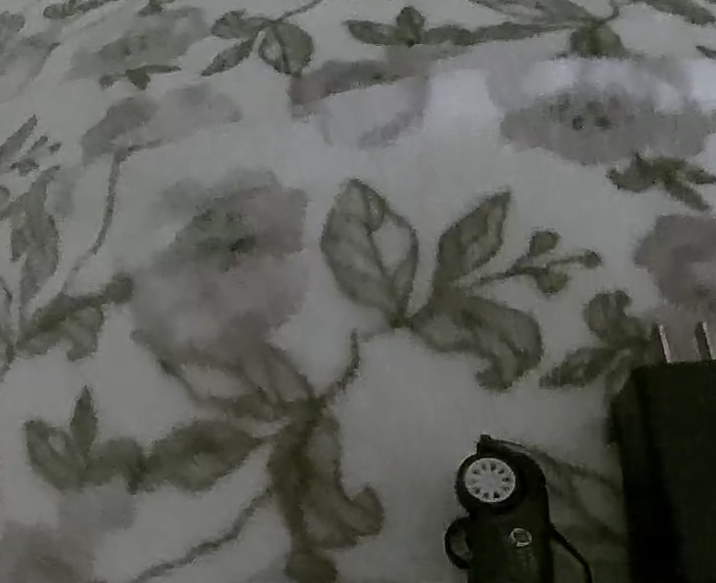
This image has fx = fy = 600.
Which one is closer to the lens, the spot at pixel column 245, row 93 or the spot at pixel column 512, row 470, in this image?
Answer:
the spot at pixel column 512, row 470
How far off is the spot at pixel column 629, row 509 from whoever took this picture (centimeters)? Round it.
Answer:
13 centimeters
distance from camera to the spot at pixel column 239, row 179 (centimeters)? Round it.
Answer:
19 centimeters
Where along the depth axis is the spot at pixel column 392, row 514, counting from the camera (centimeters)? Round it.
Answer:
14 centimeters
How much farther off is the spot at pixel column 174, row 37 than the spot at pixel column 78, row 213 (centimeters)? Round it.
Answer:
5 centimeters
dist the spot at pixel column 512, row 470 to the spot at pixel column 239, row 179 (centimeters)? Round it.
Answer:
13 centimeters
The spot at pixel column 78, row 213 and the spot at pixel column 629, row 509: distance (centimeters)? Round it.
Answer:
20 centimeters
